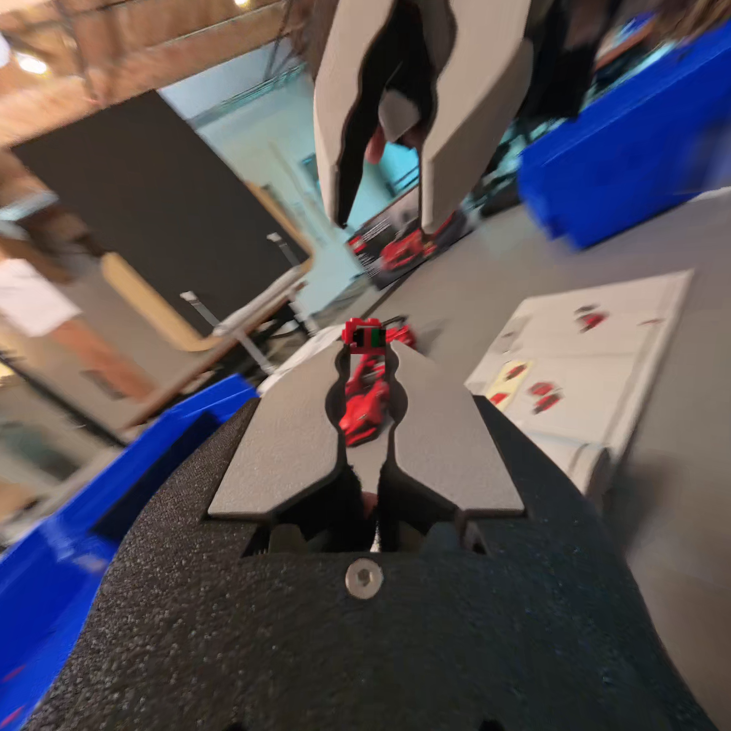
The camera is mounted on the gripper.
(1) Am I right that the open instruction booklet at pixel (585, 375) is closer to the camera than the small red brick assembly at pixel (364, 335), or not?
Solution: no
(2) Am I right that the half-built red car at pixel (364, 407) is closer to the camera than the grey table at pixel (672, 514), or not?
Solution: no
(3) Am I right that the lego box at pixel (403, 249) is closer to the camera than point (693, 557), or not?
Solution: no
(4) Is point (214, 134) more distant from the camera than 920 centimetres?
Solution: no
